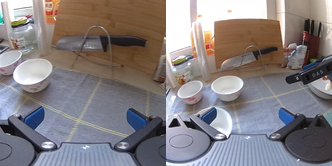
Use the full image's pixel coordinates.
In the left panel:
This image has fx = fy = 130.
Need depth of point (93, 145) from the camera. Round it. The camera is 5 centimetres from point (93, 145).
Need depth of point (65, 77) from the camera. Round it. The camera is 38 centimetres from point (65, 77).
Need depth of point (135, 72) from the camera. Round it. The camera is 40 centimetres from point (135, 72).
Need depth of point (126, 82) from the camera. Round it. The camera is 36 centimetres from point (126, 82).
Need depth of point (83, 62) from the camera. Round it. The camera is 44 centimetres from point (83, 62).
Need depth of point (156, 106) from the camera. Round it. The camera is 29 centimetres from point (156, 106).
